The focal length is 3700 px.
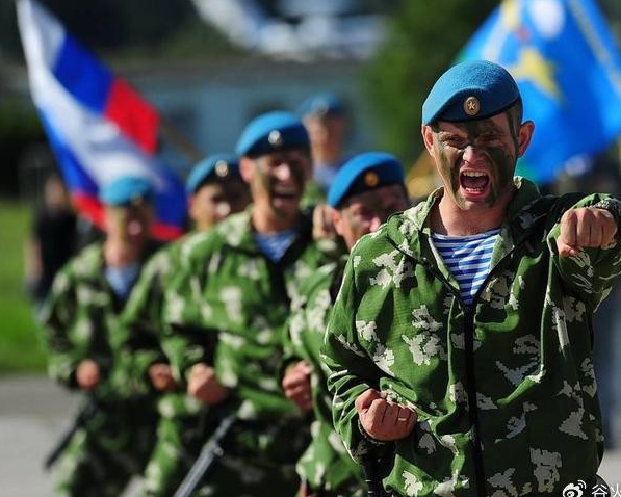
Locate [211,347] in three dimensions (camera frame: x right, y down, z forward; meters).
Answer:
(-0.38, 0.38, 14.27)

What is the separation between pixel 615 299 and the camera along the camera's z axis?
78.2 feet

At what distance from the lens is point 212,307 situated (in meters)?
14.0

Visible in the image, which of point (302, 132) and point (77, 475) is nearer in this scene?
point (302, 132)

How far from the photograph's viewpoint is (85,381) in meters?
17.4

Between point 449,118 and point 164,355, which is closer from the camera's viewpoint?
point 449,118

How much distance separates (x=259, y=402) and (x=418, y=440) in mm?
4790

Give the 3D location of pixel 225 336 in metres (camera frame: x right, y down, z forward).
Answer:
(-0.32, 0.33, 13.89)

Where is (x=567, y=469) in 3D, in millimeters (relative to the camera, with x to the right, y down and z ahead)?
(613, 527, 8820)

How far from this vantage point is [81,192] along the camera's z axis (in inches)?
873

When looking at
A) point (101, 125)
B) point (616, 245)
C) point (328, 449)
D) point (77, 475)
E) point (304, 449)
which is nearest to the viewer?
point (616, 245)

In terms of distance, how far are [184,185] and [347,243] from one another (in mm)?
10733

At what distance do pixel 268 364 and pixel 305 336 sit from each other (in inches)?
55.9

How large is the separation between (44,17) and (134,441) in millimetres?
5559

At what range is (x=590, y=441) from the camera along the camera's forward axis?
29.3 feet

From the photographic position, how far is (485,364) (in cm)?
885

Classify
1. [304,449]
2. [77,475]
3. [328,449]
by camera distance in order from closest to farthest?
[328,449] < [304,449] < [77,475]

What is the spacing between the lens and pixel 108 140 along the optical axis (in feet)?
72.9

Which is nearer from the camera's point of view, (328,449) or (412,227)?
(412,227)

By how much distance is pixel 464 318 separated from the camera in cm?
890

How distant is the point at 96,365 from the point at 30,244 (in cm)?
1673

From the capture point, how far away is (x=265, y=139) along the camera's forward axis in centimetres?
1395

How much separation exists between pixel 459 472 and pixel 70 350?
9.09 m
